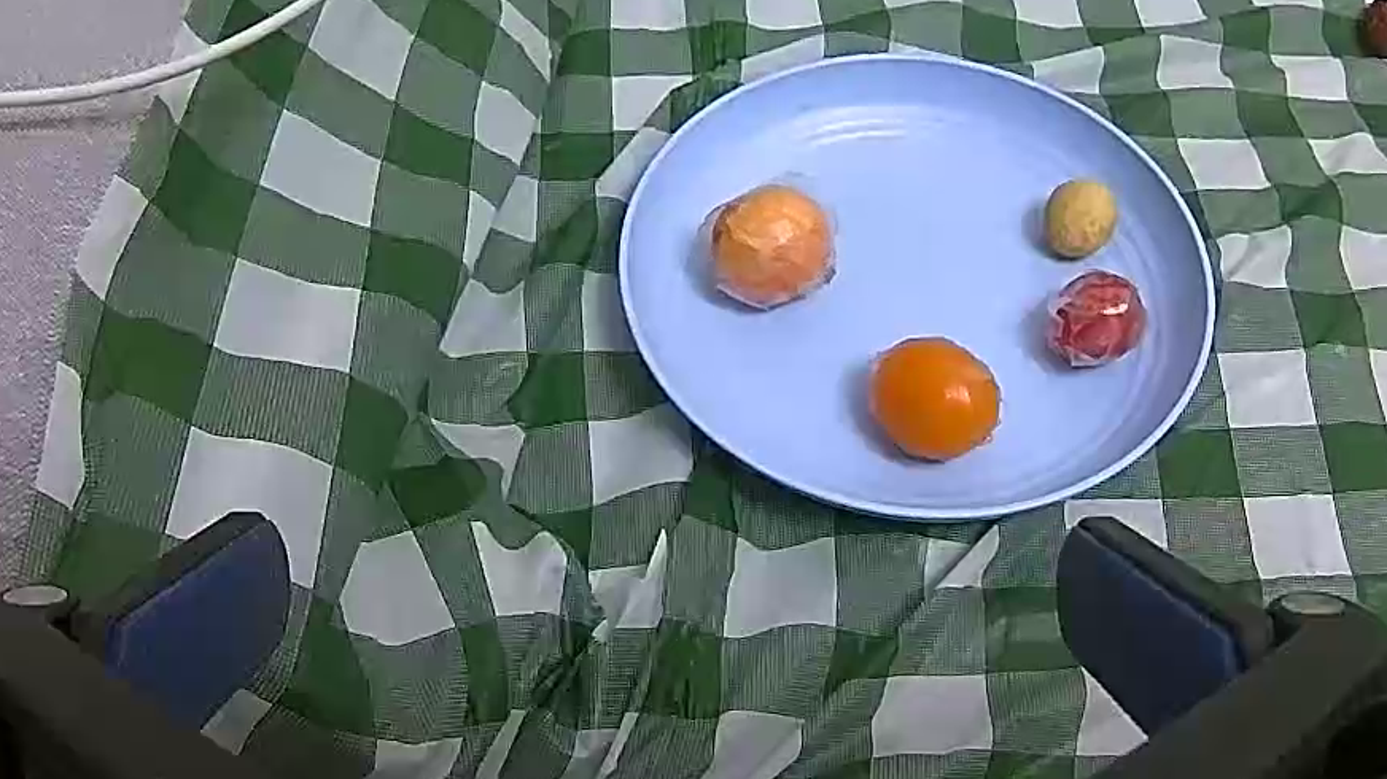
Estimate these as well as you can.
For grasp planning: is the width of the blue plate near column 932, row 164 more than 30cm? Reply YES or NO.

NO.

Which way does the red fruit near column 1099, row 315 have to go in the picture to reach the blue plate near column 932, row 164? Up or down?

Up.

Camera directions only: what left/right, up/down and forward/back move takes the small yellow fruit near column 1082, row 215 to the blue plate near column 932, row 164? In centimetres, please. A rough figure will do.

Left 5cm / up 2cm / forward 4cm.

